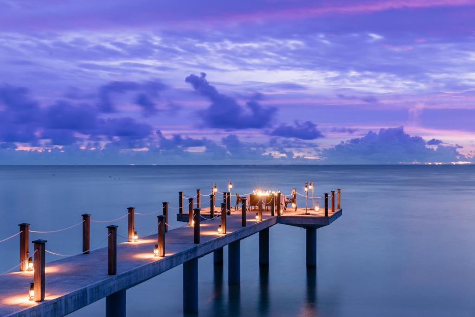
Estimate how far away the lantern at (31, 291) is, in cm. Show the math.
Opposite edges: (32, 282), (31, 300)
Physical size ≈ 34.0 cm
Apparent size = √((32 - 31)² + (300 - 282)²) = 18 px
Focal length ≈ 510 px
Distance from the camera = focal length · physical size / apparent size = 510 · 34.0 / 18 = 963.3 cm
